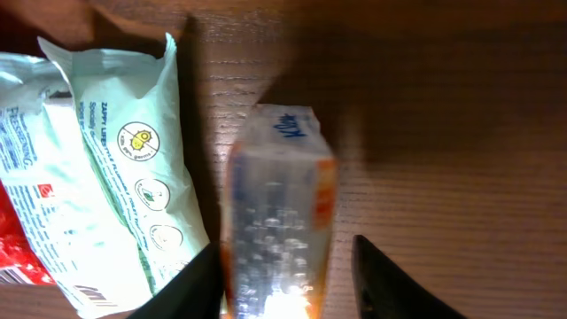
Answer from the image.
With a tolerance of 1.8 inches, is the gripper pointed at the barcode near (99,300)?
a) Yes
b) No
b
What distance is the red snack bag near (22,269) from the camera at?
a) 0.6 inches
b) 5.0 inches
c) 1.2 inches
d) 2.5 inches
b
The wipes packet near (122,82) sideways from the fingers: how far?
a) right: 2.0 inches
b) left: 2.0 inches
b
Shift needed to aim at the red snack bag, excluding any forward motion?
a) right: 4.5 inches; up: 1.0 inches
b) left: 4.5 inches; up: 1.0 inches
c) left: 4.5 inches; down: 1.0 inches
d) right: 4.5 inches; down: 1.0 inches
c
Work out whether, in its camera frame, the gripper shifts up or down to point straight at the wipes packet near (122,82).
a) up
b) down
a
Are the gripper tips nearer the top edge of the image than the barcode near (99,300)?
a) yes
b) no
a
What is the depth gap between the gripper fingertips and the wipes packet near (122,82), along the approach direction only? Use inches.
0.9 inches
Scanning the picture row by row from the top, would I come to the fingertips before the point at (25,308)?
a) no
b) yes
b
